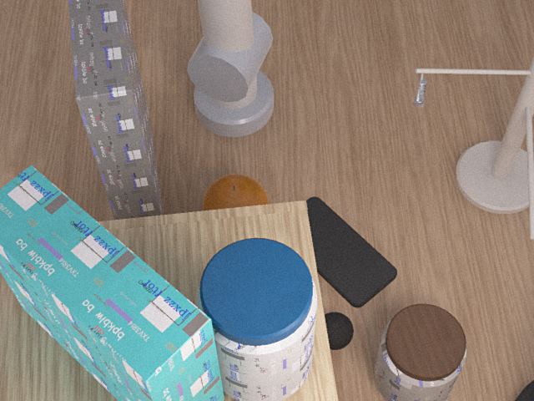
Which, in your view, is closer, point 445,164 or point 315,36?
point 445,164

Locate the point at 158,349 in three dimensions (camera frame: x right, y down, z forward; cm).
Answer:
(-7.2, 9.8, 54.3)

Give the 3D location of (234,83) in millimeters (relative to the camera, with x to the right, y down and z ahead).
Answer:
(-40, -145, 1024)

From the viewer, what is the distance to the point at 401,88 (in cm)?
115.6

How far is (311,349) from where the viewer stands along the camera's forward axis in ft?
2.155

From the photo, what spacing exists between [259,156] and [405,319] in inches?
13.41

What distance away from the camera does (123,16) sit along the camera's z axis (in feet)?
2.751

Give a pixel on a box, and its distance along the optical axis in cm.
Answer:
(103, 299), 56.3 cm

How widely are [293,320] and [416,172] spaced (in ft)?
1.777

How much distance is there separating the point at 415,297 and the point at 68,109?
0.538 meters

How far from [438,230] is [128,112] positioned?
0.437m

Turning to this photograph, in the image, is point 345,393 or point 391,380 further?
point 345,393

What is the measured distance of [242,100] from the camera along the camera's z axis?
1.084 metres

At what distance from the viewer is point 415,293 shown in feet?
3.225

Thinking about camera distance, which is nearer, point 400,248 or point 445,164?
point 400,248

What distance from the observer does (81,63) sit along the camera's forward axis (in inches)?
31.14

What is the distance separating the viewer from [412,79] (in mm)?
1164

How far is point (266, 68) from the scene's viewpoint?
1180 mm

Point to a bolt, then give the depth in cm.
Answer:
[420,93], 88.3 cm
